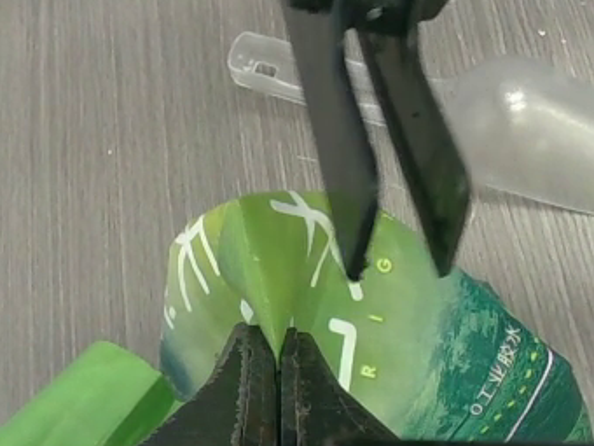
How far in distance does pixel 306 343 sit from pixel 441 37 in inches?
10.81

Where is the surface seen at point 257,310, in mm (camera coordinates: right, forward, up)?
(-8, 142, -18)

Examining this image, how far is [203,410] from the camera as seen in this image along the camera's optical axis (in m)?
0.094

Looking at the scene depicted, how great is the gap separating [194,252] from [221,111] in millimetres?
238

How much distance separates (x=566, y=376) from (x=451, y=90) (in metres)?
0.165

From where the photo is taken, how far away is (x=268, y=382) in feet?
0.354

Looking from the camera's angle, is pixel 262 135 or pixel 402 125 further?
pixel 262 135

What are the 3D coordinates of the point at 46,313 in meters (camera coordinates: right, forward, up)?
(-0.138, 0.374, -0.050)

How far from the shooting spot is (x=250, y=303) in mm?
144

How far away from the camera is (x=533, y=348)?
0.188 metres

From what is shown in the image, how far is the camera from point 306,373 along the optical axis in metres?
0.110

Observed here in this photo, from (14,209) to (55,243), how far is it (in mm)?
39

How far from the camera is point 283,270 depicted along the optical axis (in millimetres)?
152

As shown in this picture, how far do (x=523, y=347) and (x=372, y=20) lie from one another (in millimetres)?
108

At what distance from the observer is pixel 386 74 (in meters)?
0.120

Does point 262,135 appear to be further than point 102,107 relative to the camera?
No

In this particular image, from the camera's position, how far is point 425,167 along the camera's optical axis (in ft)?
0.354

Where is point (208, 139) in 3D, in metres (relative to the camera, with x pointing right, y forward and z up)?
(-0.049, 0.383, 0.046)

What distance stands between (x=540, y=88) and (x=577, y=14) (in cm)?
7.4

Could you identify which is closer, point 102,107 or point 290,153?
point 290,153

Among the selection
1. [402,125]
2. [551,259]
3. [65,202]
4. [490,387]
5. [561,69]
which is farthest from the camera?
[65,202]

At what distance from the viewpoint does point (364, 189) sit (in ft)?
0.328

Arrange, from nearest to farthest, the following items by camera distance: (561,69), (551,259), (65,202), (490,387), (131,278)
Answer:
(490,387)
(551,259)
(561,69)
(131,278)
(65,202)
